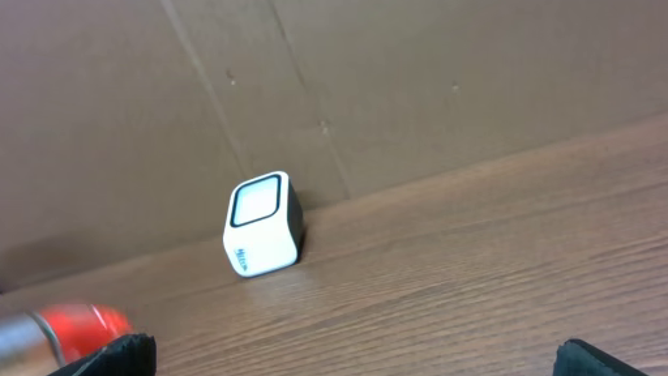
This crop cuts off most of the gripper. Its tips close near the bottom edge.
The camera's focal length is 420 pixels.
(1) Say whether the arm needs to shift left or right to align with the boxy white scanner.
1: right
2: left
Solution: 2
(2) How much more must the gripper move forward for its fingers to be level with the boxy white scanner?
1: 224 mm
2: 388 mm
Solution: 2
